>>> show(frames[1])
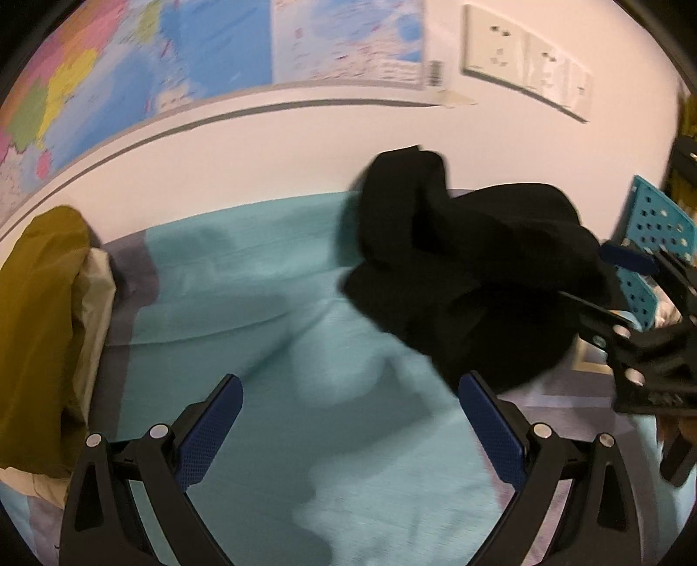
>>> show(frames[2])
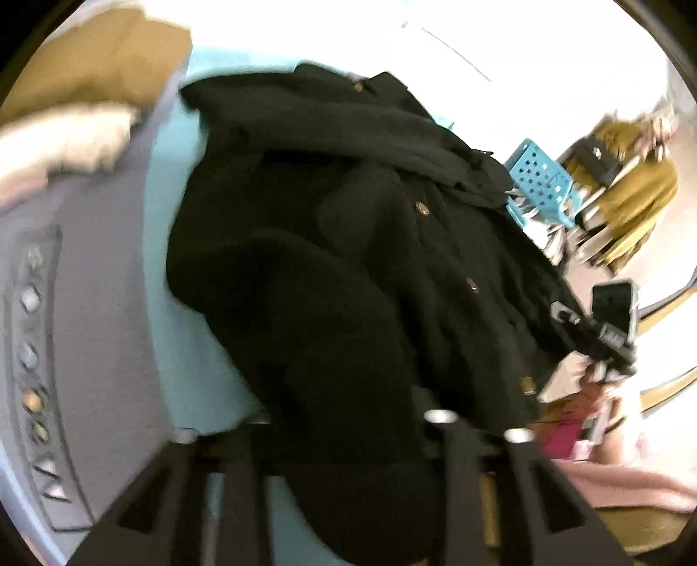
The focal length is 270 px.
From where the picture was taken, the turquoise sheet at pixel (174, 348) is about 10.5 centimetres away.
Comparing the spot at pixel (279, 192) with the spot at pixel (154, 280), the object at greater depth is the spot at pixel (279, 192).
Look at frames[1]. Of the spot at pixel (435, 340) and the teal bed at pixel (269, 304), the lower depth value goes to the spot at pixel (435, 340).
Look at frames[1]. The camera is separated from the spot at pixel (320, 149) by 25.3 centimetres.
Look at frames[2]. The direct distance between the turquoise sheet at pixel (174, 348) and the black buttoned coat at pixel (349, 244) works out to 10.3 centimetres.
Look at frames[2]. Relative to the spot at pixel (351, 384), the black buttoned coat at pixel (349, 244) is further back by 5.9 centimetres.
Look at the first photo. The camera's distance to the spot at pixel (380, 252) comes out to 21.4 centimetres.
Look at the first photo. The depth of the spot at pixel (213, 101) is 18.4 centimetres.
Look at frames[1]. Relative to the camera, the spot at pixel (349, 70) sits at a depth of 19.3 centimetres.
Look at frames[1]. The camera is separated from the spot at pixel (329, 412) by 16.3 centimetres.
